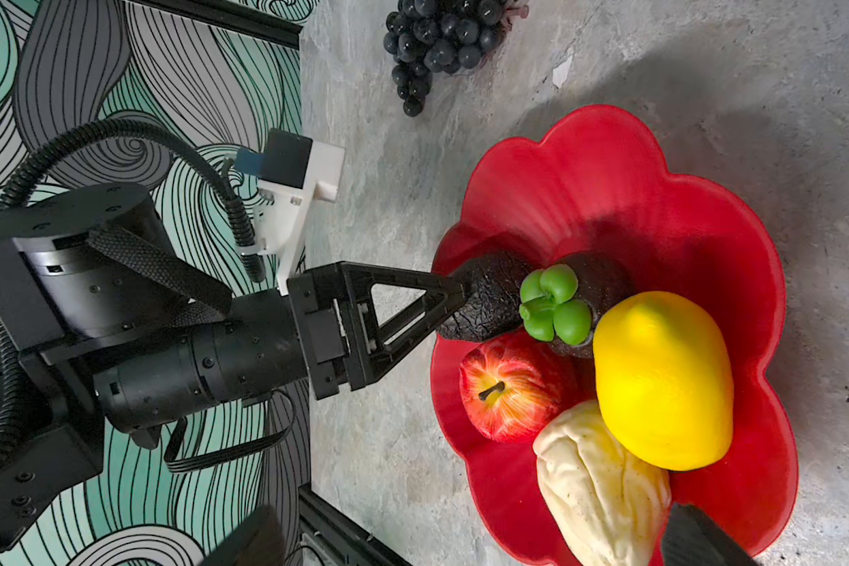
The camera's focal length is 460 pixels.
* **estimated depth of the dark avocado at [490, 298]:** 30.3 centimetres
* **sideways offset of the dark avocado at [490, 298] from fingertips:** 1.6 centimetres right
